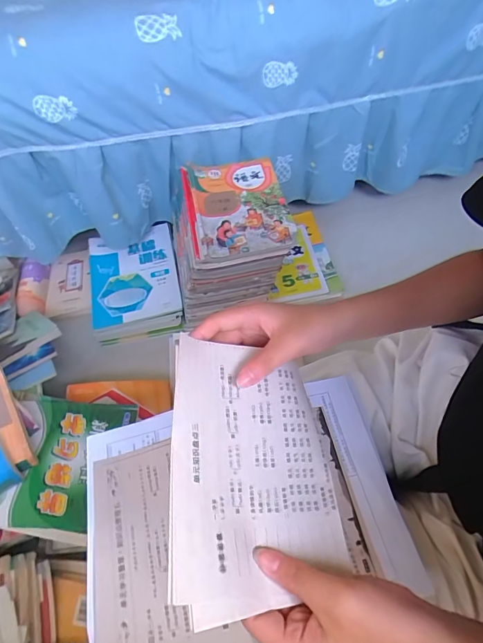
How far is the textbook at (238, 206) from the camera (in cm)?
79.8
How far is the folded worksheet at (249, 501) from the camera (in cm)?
28.9
